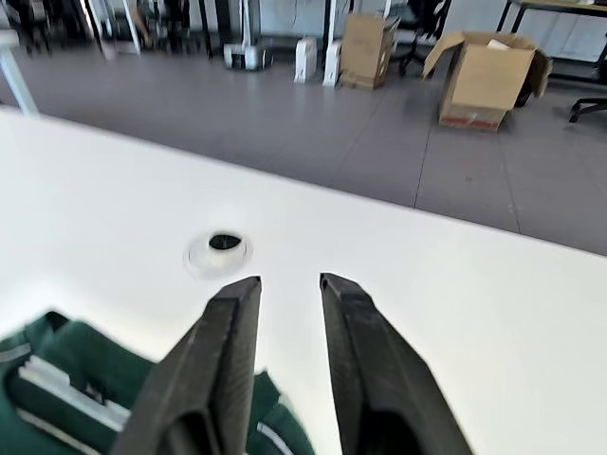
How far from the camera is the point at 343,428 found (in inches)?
2.50

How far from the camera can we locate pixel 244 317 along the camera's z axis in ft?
0.237

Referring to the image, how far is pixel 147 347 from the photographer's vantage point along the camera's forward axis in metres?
0.203

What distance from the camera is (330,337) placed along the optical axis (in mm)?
77

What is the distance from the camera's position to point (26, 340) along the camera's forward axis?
7.85 inches

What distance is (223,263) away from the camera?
25.9 centimetres

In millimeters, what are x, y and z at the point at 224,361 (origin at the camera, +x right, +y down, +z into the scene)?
(-16, 24, 60)

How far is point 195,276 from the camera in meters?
0.249

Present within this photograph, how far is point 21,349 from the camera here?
0.638 feet

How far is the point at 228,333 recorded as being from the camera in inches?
2.54
